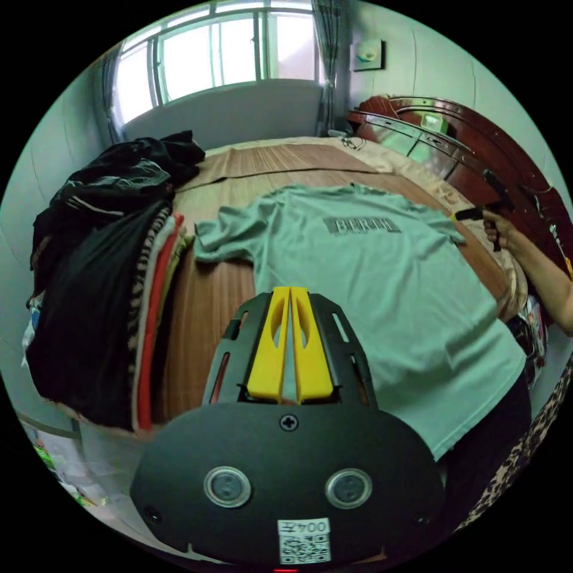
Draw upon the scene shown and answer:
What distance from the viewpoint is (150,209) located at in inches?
9.42

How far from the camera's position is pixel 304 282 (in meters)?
0.29

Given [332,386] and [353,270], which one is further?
[353,270]

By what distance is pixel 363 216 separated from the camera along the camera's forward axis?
41.0cm

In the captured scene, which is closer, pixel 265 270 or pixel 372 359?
pixel 372 359

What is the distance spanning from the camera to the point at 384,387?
0.19 m

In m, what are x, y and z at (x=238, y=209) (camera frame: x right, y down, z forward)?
(-0.125, -0.206, 0.383)

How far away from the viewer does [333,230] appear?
37.3 cm

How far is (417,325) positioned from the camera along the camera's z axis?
0.775 feet

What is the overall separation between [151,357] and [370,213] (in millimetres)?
594

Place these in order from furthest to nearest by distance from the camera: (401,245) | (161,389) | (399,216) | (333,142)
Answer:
1. (333,142)
2. (399,216)
3. (401,245)
4. (161,389)

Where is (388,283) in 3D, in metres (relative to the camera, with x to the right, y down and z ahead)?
(0.191, -0.017, 0.288)

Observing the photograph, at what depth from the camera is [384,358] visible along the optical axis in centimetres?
21.2

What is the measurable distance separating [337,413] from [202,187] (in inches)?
30.29

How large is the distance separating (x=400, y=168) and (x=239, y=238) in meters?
1.05

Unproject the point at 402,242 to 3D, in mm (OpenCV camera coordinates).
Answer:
(286, -125, 353)

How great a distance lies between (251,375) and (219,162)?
1083 millimetres

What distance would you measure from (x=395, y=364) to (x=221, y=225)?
43.6cm

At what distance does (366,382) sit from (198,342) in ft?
0.81

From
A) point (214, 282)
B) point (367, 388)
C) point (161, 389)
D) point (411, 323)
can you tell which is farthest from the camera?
point (214, 282)

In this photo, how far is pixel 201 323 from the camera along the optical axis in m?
0.25

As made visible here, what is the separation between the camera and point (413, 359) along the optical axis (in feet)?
0.68
